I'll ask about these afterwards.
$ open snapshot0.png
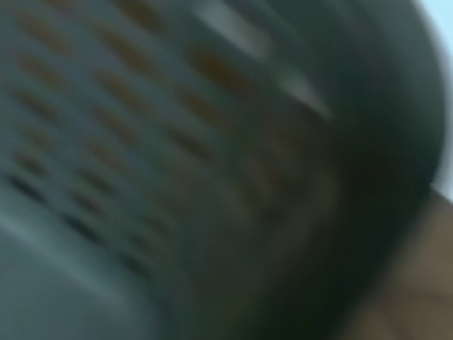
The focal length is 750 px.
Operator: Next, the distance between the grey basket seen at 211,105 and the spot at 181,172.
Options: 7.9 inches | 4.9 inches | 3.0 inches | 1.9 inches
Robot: 1.9 inches
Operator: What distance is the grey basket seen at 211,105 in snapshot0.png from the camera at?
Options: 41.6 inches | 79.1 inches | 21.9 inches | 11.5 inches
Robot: 11.5 inches
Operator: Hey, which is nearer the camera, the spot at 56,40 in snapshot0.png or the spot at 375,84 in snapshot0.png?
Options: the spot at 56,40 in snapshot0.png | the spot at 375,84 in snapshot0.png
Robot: the spot at 375,84 in snapshot0.png
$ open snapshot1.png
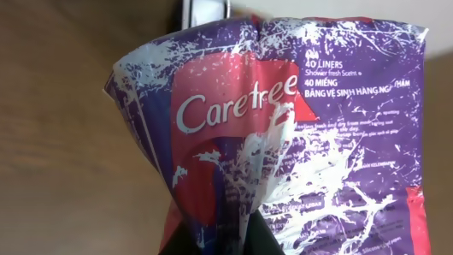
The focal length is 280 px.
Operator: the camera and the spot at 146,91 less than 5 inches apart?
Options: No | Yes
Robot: Yes
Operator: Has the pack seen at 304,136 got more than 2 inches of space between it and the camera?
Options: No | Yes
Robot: Yes
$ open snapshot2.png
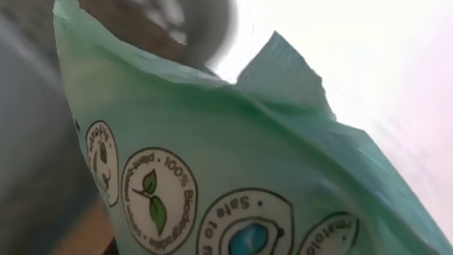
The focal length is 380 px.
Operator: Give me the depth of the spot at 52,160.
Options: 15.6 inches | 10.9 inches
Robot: 15.6 inches
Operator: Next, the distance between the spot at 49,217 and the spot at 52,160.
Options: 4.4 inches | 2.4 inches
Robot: 2.4 inches
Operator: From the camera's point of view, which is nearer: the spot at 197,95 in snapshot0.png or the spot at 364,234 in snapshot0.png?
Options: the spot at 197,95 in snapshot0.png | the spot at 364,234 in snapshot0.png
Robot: the spot at 364,234 in snapshot0.png
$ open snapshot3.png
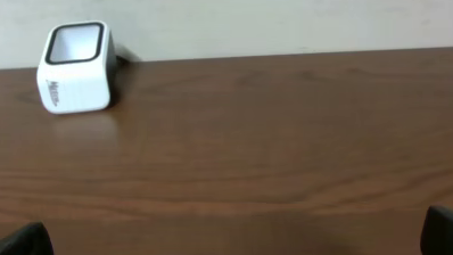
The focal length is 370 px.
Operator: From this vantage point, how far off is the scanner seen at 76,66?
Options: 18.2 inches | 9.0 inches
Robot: 18.2 inches
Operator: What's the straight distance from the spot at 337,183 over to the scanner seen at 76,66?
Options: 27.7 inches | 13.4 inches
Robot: 13.4 inches
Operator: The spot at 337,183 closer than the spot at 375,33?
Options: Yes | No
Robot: Yes
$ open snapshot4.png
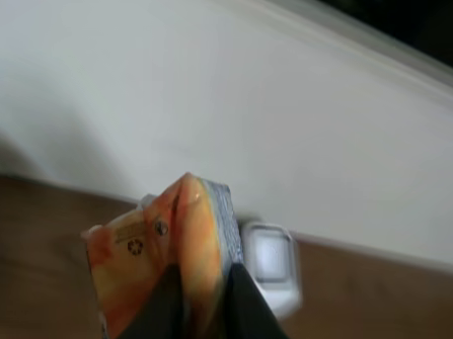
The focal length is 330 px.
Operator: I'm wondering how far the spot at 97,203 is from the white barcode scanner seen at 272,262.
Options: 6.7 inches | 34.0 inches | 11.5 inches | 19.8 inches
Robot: 11.5 inches
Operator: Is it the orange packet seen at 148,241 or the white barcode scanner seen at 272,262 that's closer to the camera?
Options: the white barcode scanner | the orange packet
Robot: the orange packet
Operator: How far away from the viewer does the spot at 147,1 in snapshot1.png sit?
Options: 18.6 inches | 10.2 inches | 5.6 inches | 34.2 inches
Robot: 18.6 inches
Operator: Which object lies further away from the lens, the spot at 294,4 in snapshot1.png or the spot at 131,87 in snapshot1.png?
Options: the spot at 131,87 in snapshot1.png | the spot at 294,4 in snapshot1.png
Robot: the spot at 294,4 in snapshot1.png
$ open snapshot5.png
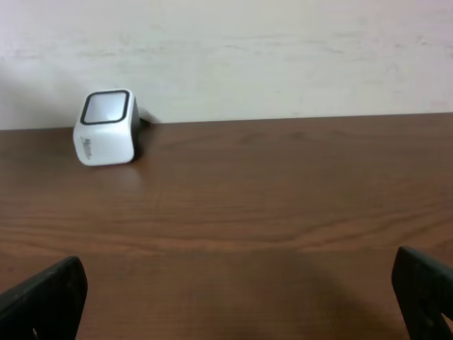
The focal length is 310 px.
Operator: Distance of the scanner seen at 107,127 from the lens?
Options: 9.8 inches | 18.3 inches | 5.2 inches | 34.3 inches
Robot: 18.3 inches
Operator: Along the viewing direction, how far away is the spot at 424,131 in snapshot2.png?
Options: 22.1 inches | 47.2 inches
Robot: 22.1 inches
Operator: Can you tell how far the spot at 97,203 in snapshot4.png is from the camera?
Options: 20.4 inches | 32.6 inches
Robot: 20.4 inches
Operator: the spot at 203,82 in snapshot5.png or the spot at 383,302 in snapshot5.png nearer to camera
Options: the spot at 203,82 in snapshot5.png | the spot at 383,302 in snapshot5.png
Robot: the spot at 383,302 in snapshot5.png
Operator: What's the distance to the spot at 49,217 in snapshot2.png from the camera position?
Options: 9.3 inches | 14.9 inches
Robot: 14.9 inches
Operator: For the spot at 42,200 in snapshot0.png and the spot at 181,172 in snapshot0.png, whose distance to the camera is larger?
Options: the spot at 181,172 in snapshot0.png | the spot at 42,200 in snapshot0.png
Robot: the spot at 42,200 in snapshot0.png
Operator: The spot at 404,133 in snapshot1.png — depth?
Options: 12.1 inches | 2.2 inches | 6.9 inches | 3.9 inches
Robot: 3.9 inches
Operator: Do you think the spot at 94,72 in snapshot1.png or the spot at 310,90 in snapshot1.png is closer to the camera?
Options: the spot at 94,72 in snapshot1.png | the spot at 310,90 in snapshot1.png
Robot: the spot at 310,90 in snapshot1.png
